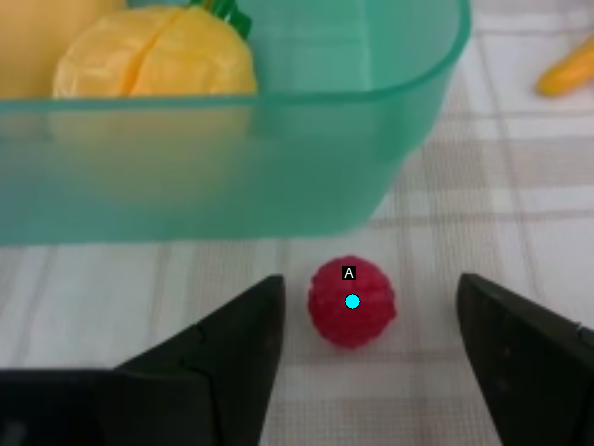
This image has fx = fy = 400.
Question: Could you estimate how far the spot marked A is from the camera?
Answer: 9.7 centimeters

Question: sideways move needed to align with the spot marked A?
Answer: 0.4 centimeters to the left

